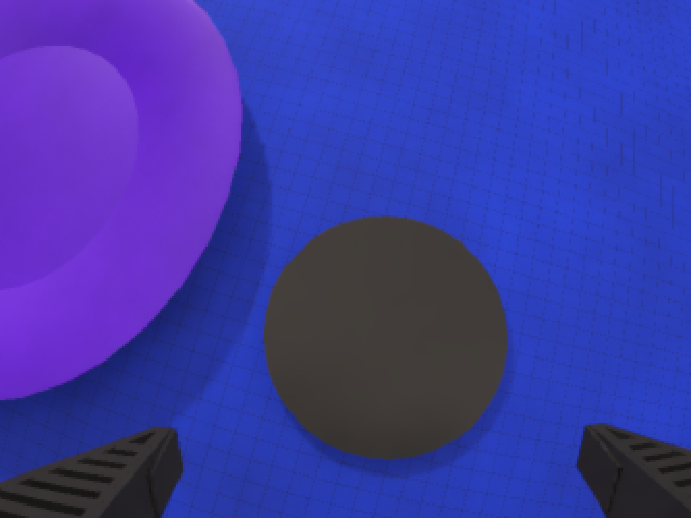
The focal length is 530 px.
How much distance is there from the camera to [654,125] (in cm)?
25.2

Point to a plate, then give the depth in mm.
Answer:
[36, 181], 212 mm

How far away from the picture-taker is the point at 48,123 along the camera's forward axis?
0.221 metres

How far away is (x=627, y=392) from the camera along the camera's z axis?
0.209 m

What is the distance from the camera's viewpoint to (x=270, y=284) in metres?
0.212

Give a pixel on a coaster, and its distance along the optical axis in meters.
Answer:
[387,338], 0.205 meters

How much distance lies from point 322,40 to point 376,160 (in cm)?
7.2

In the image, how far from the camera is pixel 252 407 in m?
0.198

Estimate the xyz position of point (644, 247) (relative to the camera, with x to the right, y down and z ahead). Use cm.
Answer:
(14.5, -0.4, 23.0)

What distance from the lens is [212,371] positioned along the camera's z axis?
0.200 m

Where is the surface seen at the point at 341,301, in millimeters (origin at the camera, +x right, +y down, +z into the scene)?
(-2, 17, 208)

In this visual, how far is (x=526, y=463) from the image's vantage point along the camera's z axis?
198 mm

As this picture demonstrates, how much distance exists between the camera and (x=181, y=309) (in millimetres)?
206

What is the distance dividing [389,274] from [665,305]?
0.137m
